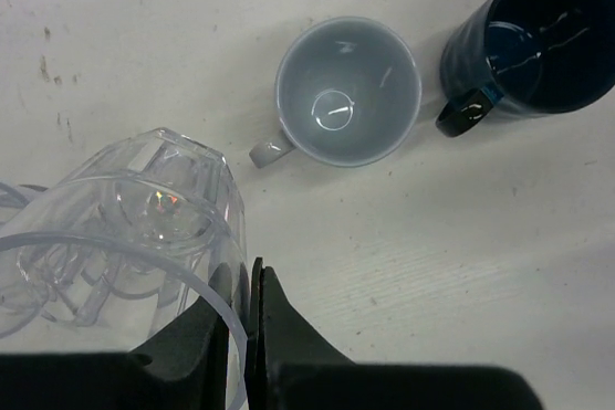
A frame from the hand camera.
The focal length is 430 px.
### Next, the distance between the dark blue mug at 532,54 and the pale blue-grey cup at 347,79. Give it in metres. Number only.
0.147

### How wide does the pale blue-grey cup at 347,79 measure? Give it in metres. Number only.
0.083

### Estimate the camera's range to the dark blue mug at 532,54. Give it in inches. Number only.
12.6

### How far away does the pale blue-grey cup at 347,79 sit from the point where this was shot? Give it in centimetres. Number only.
29.9

